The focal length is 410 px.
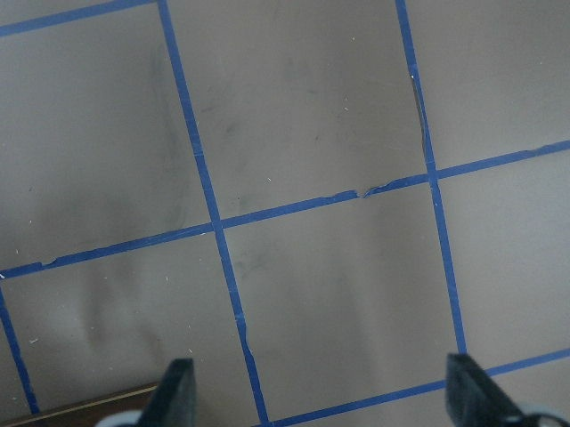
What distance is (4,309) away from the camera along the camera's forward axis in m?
0.44

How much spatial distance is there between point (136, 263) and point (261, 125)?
0.651ft

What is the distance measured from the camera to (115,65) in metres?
0.42

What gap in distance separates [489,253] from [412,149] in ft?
0.48

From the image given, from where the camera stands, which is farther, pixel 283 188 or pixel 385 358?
pixel 385 358

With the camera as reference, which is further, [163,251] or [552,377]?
[552,377]

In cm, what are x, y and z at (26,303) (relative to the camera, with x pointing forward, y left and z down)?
(44.2, 27.9, 9.5)

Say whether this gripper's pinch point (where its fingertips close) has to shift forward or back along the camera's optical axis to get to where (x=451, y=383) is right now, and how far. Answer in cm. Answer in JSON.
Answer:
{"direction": "back", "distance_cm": 2.0}

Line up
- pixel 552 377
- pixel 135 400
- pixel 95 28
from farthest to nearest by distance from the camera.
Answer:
pixel 552 377 → pixel 135 400 → pixel 95 28

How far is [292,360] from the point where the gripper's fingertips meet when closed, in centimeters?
32.4

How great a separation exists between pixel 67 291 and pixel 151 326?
0.319 ft

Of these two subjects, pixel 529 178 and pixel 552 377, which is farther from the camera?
pixel 552 377

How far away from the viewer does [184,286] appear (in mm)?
449

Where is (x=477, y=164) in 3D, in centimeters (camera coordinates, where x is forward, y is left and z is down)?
(45.0, -20.9, -5.6)

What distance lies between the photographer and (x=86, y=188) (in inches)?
16.94

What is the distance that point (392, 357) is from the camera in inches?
18.59

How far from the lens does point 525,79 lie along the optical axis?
44.0 cm

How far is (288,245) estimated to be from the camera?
17.70 inches

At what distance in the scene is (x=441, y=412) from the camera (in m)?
0.48

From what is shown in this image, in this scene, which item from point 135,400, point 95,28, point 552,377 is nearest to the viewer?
point 95,28

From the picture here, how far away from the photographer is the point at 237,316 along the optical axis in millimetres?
456

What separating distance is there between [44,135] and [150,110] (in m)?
0.11

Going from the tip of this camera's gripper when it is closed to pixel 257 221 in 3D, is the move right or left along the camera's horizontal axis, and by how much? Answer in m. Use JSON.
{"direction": "left", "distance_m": 0.042}

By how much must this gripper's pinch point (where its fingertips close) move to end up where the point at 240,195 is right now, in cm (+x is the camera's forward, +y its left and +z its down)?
(28.0, 6.0, -7.9)

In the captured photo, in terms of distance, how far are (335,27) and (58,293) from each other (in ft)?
1.33

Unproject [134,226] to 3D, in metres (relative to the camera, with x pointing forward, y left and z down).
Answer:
(0.438, 0.161, 0.012)

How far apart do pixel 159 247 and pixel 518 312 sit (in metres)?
0.41
